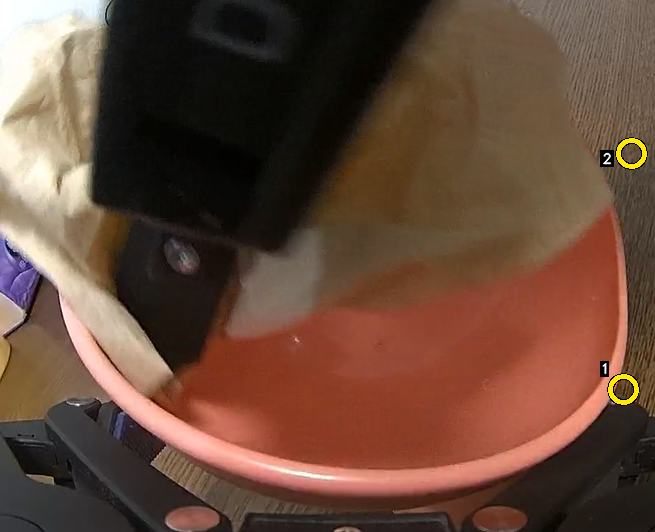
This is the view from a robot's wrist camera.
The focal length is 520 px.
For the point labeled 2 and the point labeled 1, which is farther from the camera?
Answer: The point labeled 2.
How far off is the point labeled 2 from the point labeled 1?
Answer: 11.6 cm.
